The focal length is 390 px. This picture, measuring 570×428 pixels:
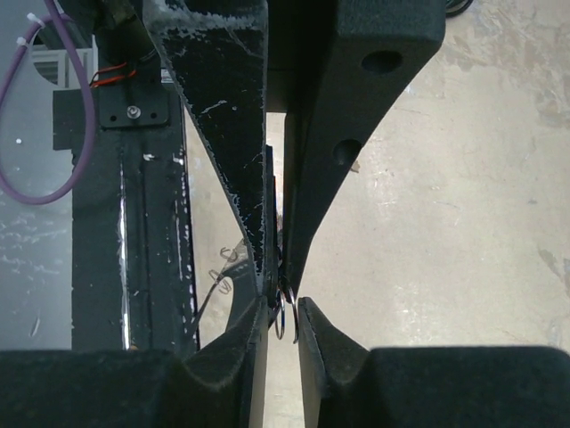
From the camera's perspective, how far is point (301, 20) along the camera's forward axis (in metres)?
0.09

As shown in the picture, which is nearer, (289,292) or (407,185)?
(289,292)

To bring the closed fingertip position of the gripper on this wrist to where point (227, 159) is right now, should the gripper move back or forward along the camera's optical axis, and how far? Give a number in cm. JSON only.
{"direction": "back", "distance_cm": 4.2}

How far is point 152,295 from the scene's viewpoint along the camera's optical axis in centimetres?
36.7

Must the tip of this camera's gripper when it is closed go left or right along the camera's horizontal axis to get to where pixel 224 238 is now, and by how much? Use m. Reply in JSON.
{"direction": "left", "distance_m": 0.059}

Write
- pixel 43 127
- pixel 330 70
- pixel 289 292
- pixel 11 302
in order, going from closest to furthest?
pixel 330 70 < pixel 289 292 < pixel 11 302 < pixel 43 127

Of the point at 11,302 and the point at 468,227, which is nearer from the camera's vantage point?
the point at 11,302

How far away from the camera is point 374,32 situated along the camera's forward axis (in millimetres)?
69

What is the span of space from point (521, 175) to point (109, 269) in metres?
0.45

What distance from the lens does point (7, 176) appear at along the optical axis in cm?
37.9

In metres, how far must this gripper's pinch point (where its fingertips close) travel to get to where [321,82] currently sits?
0.09

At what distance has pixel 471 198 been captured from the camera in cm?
41.7

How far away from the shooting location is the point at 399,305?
0.39 metres

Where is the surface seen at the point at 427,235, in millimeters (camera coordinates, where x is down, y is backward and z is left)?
(23, -404, -149)

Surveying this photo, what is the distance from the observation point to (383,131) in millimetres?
427

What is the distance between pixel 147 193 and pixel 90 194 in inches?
2.14

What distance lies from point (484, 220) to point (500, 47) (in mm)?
221

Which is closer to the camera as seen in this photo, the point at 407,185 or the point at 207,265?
the point at 207,265

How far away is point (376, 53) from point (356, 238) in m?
0.33

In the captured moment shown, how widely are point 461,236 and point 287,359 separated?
0.22 metres

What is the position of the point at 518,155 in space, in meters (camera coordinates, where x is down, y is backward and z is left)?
(-0.066, -0.434, -0.265)

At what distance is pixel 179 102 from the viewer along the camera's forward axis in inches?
16.27

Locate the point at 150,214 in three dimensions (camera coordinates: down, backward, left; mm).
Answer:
(1, -385, 134)

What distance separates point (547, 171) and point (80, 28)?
53.3cm

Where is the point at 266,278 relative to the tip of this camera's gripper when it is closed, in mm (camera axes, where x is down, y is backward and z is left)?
(-14, 2, 6)

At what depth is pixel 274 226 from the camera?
13.3 centimetres

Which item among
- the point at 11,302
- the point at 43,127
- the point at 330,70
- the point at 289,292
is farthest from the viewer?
the point at 43,127
